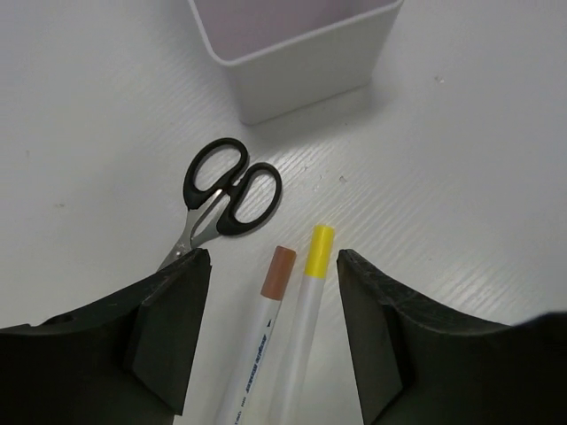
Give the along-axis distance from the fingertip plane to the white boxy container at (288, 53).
8.0 cm
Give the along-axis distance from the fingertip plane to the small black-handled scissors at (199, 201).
6.0 cm
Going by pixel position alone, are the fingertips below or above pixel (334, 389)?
above
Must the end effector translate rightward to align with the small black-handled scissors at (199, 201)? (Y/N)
N
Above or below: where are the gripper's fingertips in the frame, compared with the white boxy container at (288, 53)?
below
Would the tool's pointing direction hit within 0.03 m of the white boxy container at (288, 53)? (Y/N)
N
